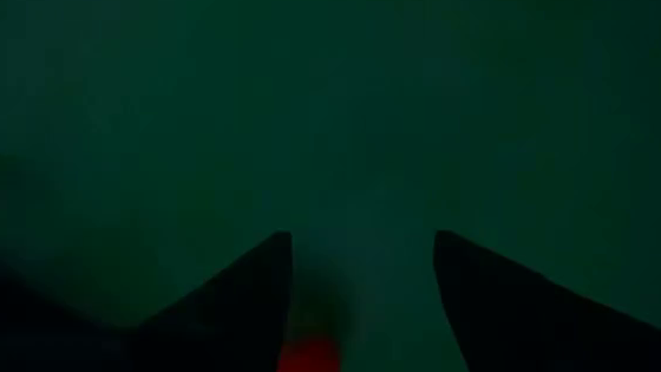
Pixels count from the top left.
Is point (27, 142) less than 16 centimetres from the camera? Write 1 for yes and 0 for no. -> 0
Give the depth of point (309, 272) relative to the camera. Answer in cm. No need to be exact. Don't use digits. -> twenty-one centimetres
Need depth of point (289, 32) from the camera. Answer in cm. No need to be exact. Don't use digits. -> twenty centimetres
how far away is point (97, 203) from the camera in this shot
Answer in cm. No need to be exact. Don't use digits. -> twenty-two centimetres
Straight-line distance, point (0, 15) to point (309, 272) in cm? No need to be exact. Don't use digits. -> twenty-two centimetres
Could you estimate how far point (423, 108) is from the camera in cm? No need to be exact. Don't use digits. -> twenty centimetres
